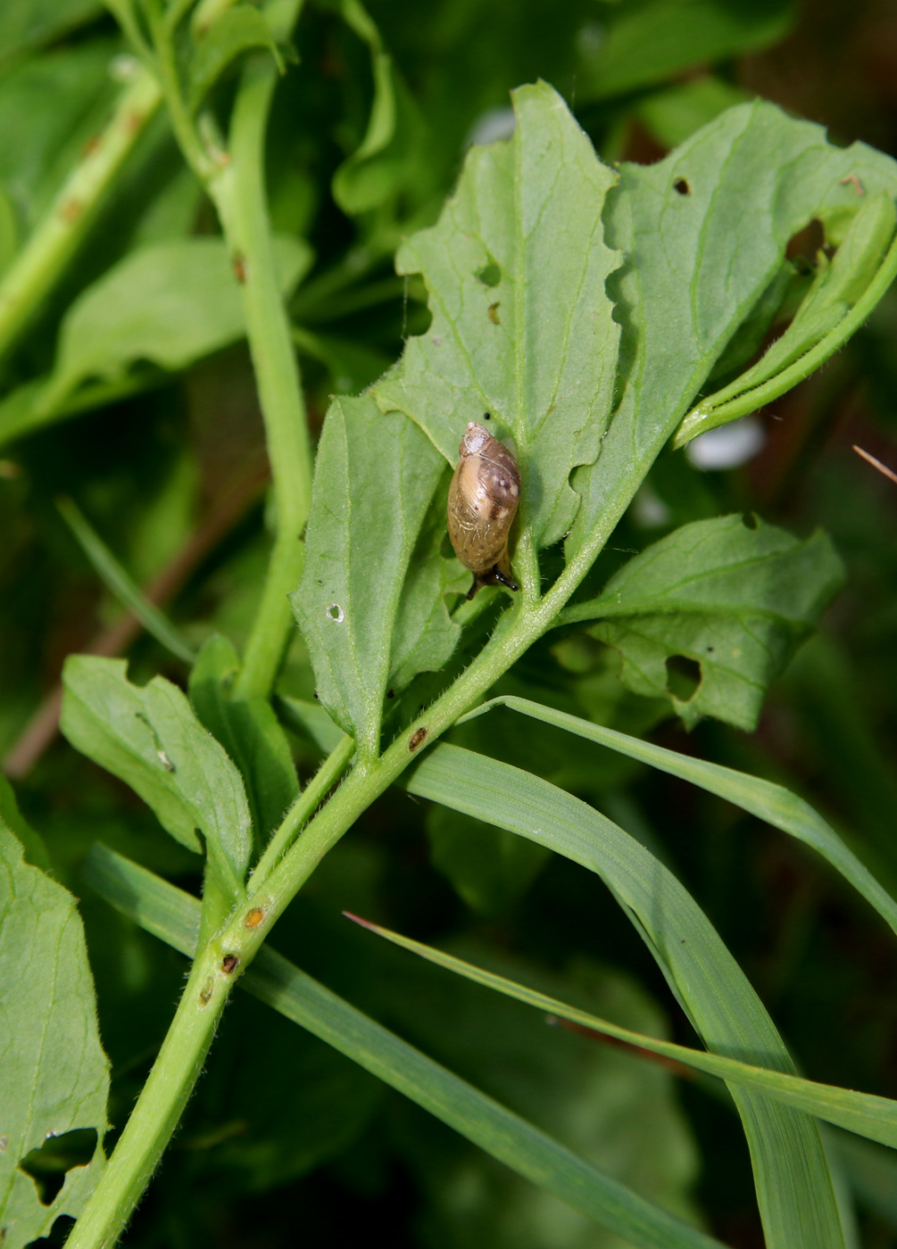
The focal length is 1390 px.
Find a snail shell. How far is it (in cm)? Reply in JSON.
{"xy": [484, 508], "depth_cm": 11.1}
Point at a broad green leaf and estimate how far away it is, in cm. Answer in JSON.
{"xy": [519, 308], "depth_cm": 11.5}
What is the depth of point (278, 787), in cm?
11.6
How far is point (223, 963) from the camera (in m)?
0.107
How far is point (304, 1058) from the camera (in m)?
0.148
